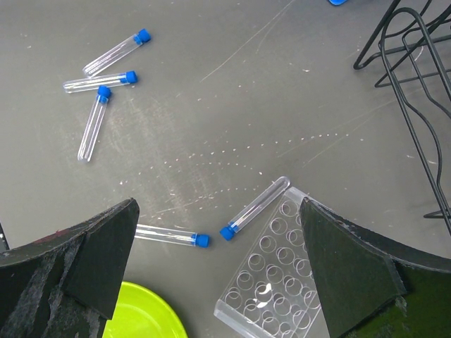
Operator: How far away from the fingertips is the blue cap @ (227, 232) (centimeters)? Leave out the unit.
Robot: 12.8
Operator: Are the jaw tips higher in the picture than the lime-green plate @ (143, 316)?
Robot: yes
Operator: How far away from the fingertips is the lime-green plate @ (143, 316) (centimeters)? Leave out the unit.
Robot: 18.2
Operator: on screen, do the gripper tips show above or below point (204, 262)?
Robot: above
